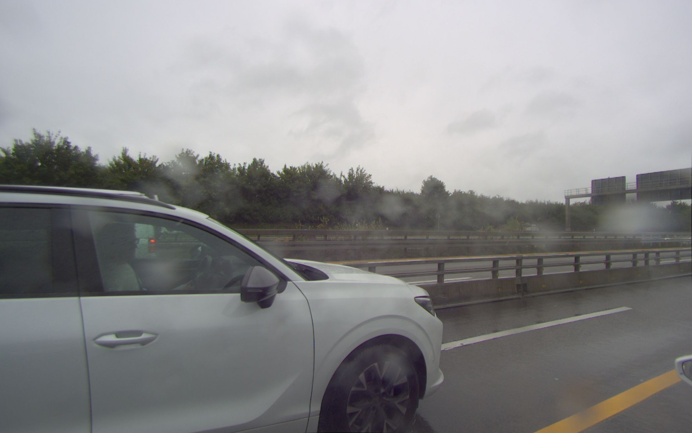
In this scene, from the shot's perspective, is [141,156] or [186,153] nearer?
[141,156]

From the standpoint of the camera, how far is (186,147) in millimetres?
35245

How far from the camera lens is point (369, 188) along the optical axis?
44799 mm

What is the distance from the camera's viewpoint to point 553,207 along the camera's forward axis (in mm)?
66335

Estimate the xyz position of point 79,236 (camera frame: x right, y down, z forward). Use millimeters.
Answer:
(-1233, 78, 1623)

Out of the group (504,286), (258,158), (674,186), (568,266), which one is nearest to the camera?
(504,286)

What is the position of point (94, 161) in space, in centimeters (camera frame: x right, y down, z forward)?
(-2239, -490, 3129)

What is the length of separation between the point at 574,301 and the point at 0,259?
997 cm

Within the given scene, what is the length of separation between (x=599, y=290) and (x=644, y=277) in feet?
9.13

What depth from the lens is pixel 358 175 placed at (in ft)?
150

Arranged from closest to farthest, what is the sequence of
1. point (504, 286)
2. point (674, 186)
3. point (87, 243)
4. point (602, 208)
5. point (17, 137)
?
1. point (87, 243)
2. point (504, 286)
3. point (17, 137)
4. point (674, 186)
5. point (602, 208)

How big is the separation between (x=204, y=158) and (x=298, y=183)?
10226mm

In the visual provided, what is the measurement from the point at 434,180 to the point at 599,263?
43326 mm

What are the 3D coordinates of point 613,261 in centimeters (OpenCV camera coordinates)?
(696, 107, 931)

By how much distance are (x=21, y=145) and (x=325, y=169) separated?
91.1 feet

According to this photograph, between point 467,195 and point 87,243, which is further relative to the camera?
point 467,195

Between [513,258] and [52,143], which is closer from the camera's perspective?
[513,258]

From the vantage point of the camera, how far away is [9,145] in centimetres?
2885

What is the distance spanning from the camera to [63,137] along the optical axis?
30.0m

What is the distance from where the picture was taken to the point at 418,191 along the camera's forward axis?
174 feet

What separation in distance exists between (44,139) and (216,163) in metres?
13.5

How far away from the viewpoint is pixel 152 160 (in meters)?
34.1

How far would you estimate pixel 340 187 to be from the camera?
4344 centimetres
